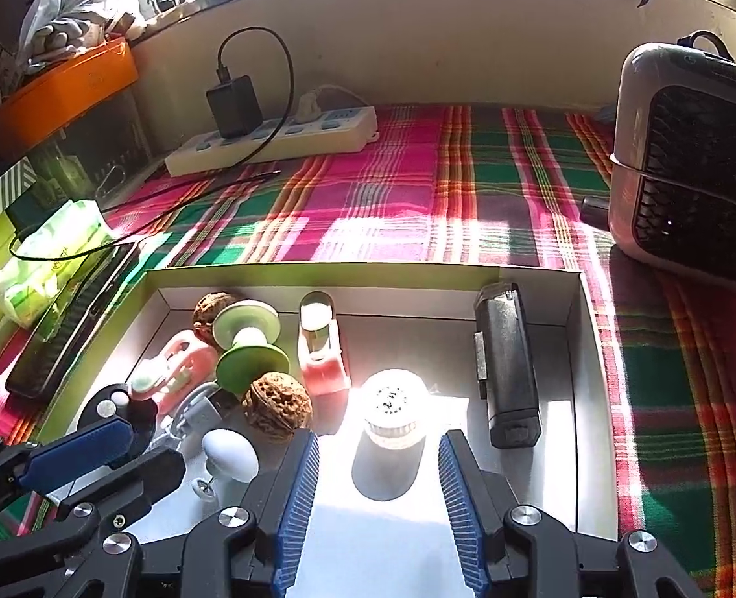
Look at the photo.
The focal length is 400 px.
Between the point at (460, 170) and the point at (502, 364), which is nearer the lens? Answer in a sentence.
Between the point at (460, 170) and the point at (502, 364), the nearer to the camera turns out to be the point at (502, 364).
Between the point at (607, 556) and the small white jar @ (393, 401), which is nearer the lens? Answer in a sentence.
Between the point at (607, 556) and the small white jar @ (393, 401), the nearer to the camera turns out to be the point at (607, 556).
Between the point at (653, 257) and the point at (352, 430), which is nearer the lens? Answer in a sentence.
Between the point at (653, 257) and the point at (352, 430), the nearer to the camera turns out to be the point at (352, 430).
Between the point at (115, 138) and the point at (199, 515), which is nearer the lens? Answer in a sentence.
Between the point at (115, 138) and the point at (199, 515), the nearer to the camera turns out to be the point at (199, 515).
